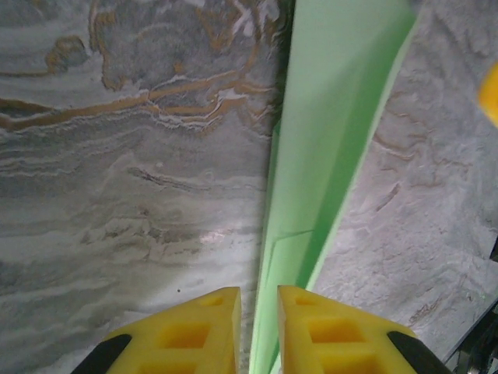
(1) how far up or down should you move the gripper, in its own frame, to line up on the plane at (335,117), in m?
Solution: up: 0.043 meters
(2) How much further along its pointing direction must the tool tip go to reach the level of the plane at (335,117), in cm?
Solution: 6.1 centimeters
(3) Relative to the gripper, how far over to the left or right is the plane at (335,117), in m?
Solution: right: 0.033 meters
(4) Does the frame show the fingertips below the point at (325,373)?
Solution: no
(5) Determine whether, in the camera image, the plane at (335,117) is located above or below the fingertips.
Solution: above
